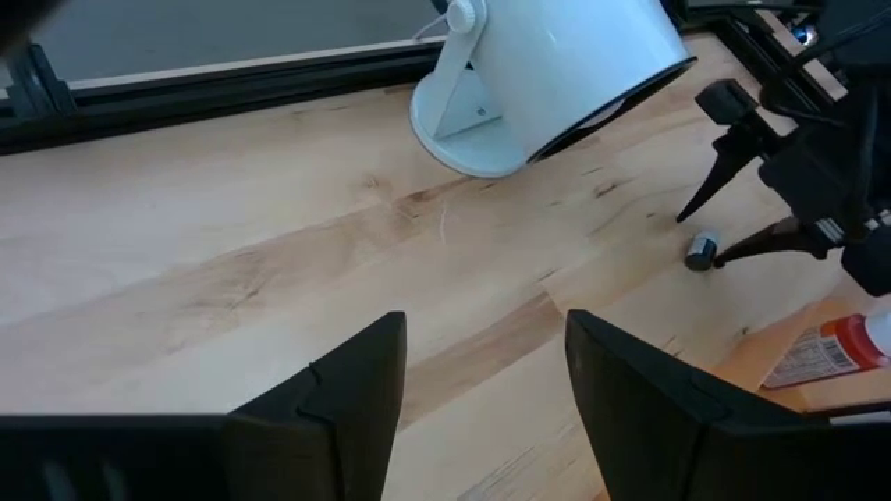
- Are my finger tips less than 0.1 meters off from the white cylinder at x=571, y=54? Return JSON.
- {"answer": false}
